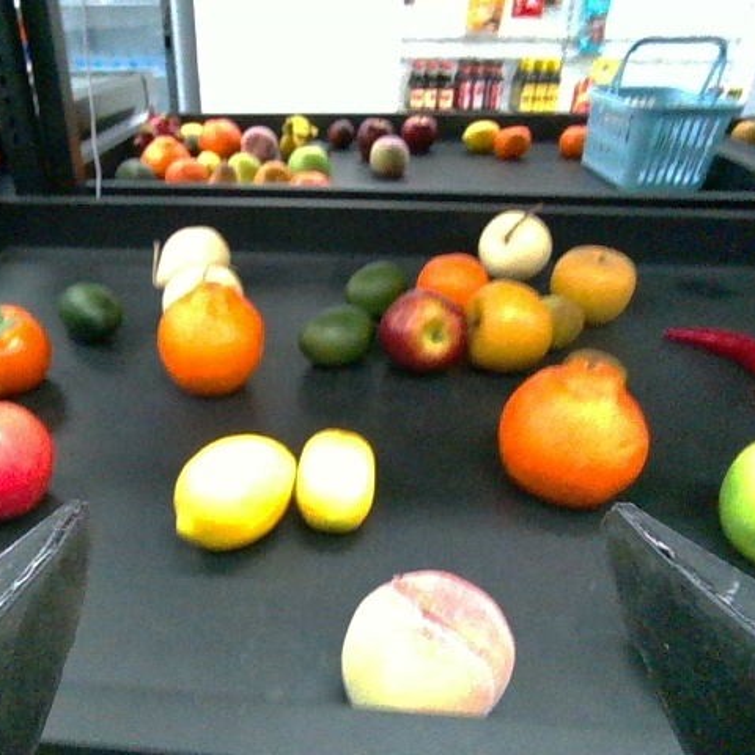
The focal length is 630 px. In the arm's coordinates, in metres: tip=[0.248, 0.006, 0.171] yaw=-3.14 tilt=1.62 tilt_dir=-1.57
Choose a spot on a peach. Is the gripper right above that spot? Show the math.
Peach: pixel (430, 645)
Where the gripper would land: below the picture
Offset right in the picture ≈ 0.049 m
Offset up in the picture ≈ 0.118 m
Picture right, in the arm's axes = (cos(yaw), sin(yaw)) = (cos(-3.14), sin(-3.14)) = (-1.000, -0.002)
Picture up, in the arm's axes = (-sin(yaw), cos(yaw)) = (0.002, -1.000)
Move = offset right × picture right + offset up × picture up = 0.049 × (-1.000, -0.002) + 0.118 × (0.002, -1.000) = (-0.049, -0.118) m
New position = tip + move = (0.248, 0.006) + (-0.049, -0.118) = (0.199, -0.112) m
Length of the move = √((-0.049)² + (-0.118)²) = 0.128 m
Lined up (within 0.02 m)? 0.128 ≥ 0.02, so no
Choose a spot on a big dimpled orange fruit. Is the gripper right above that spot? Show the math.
Big dimpled orange fruit: pixel (573, 434)
Where the gripper would land: below the picture
Offset right in the picture ≈ 0.177 m
Offset up in the picture ≈ 0.285 m
Picture right, in the arm's axes = (cos(yaw), sin(yaw)) = (cos(-3.14), sin(-3.14)) = (-1.000, -0.002)
Picture up, in the arm's axes = (-sin(yaw), cos(yaw)) = (0.002, -1.000)
Move = offset right × picture right + offset up × picture up = 0.177 × (-1.000, -0.002) + 0.285 × (0.002, -1.000) = (-0.176, -0.285) m
New position = tip + move = (0.248, 0.006) + (-0.176, -0.285) = (0.072, -0.279) m
Length of the move = √((-0.176)² + (-0.285)²) = 0.335 m
Lined up (within 0.02 m)? 0.335 ≥ 0.02, so no
